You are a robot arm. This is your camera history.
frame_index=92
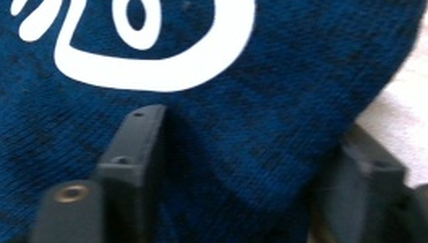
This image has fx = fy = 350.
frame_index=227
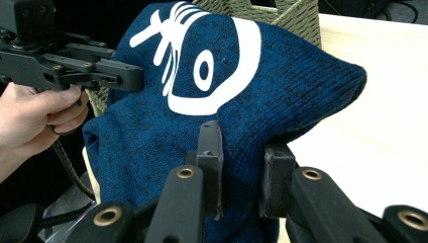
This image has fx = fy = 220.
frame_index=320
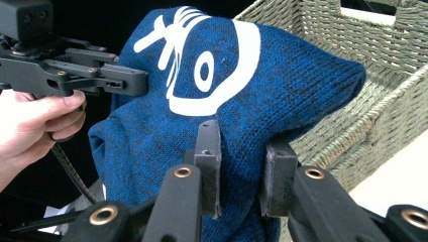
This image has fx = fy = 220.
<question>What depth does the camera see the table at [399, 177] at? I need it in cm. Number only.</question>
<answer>23.9</answer>
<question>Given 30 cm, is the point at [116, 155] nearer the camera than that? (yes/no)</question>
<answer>yes</answer>
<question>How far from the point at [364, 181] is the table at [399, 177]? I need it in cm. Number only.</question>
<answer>3.3</answer>
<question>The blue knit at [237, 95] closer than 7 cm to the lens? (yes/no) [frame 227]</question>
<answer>no</answer>
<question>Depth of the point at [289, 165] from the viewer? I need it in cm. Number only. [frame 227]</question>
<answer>7.3</answer>
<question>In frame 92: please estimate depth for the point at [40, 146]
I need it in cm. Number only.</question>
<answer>9.7</answer>
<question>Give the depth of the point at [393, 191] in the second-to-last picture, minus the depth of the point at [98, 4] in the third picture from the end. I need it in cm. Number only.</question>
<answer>13.4</answer>
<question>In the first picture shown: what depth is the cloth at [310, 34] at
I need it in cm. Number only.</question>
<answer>7.6</answer>
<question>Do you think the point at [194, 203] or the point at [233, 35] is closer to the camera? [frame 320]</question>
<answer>point at [194, 203]</answer>
